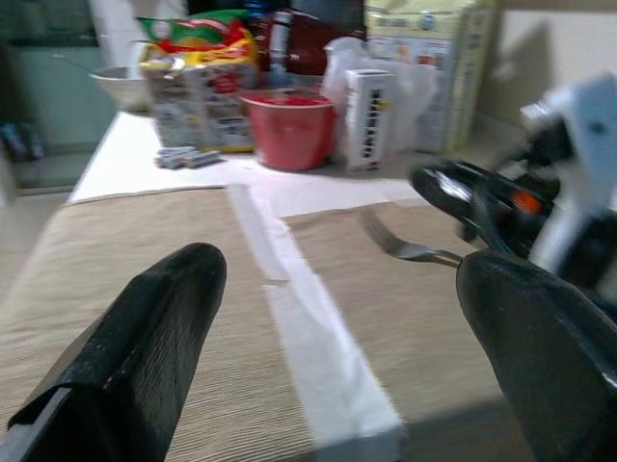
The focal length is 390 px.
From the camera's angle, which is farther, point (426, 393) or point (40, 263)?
point (40, 263)

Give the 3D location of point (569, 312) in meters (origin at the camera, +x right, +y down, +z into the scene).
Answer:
(0.044, 0.014, 0.067)

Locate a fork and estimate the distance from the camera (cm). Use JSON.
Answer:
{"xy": [409, 248], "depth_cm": 33.4}

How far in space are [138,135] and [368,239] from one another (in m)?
0.43

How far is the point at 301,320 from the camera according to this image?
259mm

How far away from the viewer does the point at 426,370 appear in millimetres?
224

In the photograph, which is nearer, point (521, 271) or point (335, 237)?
point (521, 271)

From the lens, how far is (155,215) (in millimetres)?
380

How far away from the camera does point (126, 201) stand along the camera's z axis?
1.321ft

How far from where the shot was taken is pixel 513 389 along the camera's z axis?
0.263 ft

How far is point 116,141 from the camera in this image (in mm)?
575

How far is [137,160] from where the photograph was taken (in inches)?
20.06

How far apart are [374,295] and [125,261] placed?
0.20 m

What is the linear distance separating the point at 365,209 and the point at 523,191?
18.9 cm

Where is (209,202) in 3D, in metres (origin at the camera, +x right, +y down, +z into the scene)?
(-0.108, -0.028, 0.405)

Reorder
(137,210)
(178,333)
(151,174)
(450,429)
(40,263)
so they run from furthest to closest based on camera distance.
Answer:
(151,174)
(137,210)
(40,263)
(450,429)
(178,333)

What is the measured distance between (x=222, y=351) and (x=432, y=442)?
12.9 cm

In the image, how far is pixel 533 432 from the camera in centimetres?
7.4
